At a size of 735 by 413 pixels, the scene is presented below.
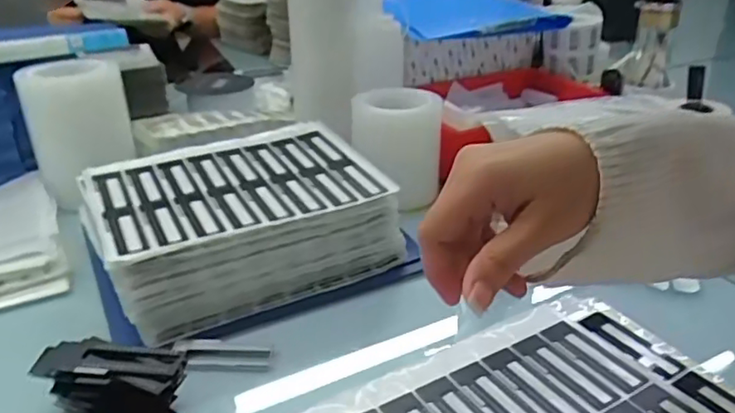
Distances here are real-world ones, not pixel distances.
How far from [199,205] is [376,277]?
0.184 meters

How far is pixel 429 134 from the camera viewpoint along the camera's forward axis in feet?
2.394

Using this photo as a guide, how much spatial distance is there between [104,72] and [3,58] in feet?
0.392

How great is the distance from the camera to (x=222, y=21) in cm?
155.6

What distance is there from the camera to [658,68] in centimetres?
91.6

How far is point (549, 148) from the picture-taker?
0.321m

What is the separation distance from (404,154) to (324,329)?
9.87 inches

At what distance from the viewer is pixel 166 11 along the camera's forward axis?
1.407 metres

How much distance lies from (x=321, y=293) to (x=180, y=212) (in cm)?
15.2

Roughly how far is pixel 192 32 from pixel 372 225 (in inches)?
47.14

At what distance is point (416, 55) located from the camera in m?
0.875

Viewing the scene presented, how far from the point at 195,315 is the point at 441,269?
0.953 ft

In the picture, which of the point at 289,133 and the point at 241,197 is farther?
the point at 289,133

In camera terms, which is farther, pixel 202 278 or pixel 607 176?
pixel 202 278

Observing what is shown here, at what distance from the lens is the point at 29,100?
74.1 cm

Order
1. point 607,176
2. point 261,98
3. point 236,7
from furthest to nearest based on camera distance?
1. point 236,7
2. point 261,98
3. point 607,176

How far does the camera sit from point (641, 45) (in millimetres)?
1032

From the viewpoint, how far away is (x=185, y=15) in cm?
157.3

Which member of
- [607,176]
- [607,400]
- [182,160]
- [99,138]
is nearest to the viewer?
[607,176]

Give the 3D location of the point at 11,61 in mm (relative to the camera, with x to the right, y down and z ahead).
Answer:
(-439, -178, 766)

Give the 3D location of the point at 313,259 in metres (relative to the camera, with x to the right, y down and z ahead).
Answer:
(-0.051, 0.050, 0.586)

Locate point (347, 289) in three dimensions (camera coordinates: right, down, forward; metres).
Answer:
(-0.020, 0.080, 0.606)

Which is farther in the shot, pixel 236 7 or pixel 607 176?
pixel 236 7
